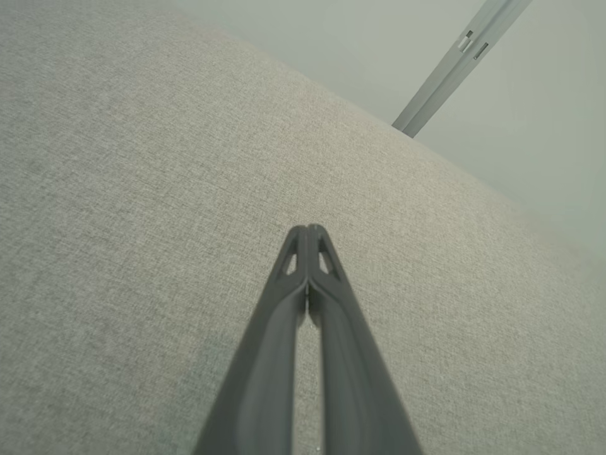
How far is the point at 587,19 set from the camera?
545 mm

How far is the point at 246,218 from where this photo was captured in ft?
0.629

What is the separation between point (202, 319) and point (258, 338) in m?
0.098

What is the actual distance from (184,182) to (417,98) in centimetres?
66.5

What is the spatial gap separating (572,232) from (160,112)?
1083mm

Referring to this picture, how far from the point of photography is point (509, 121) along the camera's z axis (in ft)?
2.284

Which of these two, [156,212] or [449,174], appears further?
[449,174]

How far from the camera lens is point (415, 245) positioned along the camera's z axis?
251mm

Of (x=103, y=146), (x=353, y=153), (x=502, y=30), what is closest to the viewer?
(x=103, y=146)

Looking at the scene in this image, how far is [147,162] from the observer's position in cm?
18.4

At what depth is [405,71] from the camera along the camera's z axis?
2.145ft

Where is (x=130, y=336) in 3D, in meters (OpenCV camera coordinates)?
(-0.075, 0.047, 0.133)

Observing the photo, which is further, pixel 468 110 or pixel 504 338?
pixel 468 110

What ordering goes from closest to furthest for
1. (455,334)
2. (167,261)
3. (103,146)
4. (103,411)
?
(103,411) → (167,261) → (103,146) → (455,334)

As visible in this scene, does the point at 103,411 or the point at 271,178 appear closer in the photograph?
the point at 103,411

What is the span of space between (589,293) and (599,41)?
0.545 meters

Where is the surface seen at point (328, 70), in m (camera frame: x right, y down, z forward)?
(0.059, -0.354, 0.676)

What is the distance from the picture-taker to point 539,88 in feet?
2.102

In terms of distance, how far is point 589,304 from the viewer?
34.3 cm

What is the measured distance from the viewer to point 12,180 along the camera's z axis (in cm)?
14.4

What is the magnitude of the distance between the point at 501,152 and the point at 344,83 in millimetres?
423

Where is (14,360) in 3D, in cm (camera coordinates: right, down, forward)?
(-11.0, 5.1, 11.2)

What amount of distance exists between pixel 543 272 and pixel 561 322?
0.213 ft
